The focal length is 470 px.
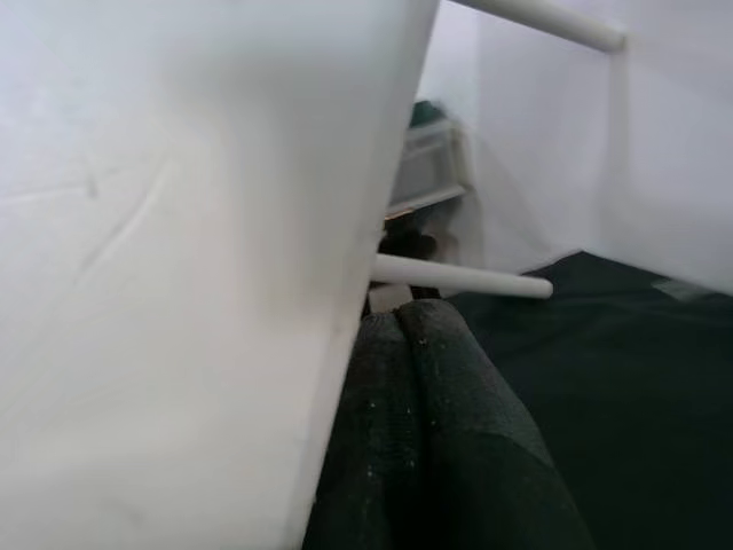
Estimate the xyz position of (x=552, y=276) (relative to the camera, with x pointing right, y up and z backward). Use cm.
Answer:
(32.8, -0.5, -84.1)

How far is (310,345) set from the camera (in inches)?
2.33

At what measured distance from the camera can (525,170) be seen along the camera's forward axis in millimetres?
849

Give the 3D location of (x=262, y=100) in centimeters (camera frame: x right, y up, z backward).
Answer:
(-1.3, 2.2, -5.8)

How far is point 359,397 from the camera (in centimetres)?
6.5

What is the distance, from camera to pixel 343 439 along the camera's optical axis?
0.062 meters

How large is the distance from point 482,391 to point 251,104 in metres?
0.048

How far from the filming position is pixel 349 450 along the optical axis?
6.0 cm

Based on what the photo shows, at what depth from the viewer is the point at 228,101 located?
0.056 m

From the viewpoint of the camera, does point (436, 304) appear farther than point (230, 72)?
Yes

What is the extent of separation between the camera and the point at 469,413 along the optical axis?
0.062m

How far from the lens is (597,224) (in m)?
0.806

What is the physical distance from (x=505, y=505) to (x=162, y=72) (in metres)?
0.066

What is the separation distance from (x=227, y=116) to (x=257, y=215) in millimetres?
12

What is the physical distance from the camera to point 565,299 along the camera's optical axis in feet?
2.577

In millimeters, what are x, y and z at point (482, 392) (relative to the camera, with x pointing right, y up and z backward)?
(16, -16, -65)

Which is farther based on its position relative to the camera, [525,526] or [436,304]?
[436,304]

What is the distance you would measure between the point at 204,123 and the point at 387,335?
43 millimetres

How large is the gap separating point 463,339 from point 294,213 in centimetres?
3.6
